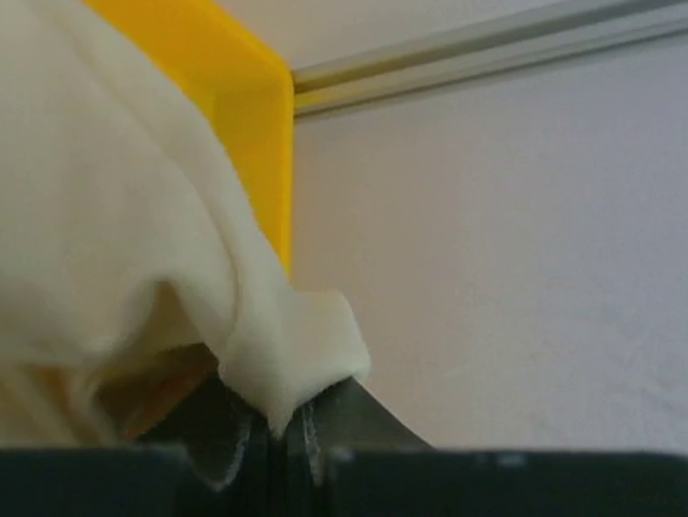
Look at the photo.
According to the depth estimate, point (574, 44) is 405 mm from the camera.
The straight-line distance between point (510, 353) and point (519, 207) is 86 mm.
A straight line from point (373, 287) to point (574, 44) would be 190 mm long.
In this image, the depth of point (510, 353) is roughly 400 mm.
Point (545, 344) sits 392 mm from the camera.
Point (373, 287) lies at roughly 444 mm from the camera.
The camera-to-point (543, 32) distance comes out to 409 mm.
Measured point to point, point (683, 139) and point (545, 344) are 134 mm apart.
